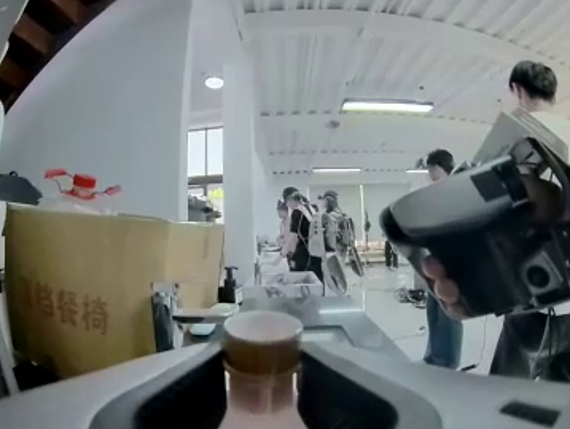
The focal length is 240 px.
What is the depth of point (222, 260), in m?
0.935
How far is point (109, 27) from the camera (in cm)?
110.9
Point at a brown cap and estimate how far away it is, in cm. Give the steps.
Position in the image: (260, 342)
Edges: (223, 343), (300, 343)
Span in pixels = 300 − 223 = 77 px
True span ≈ 3.3 cm
Distance from the camera = focal length × true span ÷ span in pixels = 240 × 3.3 ÷ 77 = 10.3 cm
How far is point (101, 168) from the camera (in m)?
1.100
